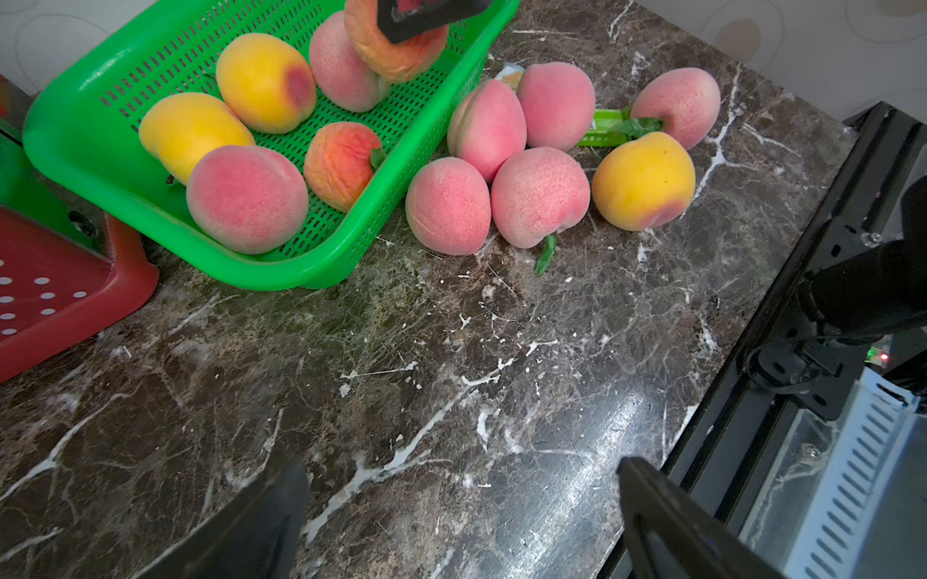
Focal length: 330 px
Say the move that gets the fingers lined up with the basket located at (156, 59). 10.3 in to the left, 5.0 in up
Please state the horizontal and vertical adjustment that aligns the gripper's axis with the pink fuzzy peach located at (542, 184). 2.6 in to the right, 1.5 in up
How far ahead of your fingertips is the basket located at (156, 59), counting only the way the gripper faces? approximately 10.6 in
In the hand cam, gripper up or down to aim squarely at the orange-red peach located at (336, 170)? up
How far across, left or right, is the orange-red peach located at (336, 170) from the jaws? 4.0 in to the left
how far forward along the gripper's pointing direction is the orange-red peach located at (336, 170) relative to the finger tips approximately 8.5 in
